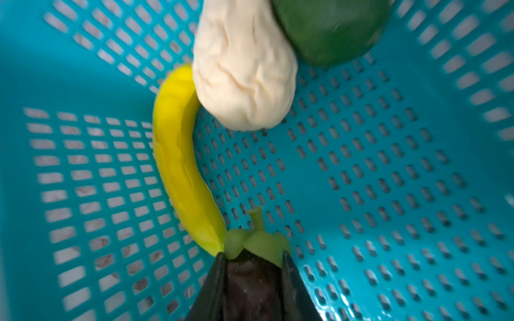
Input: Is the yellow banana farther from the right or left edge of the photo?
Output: Right.
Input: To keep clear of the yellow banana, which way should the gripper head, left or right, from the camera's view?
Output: Right.
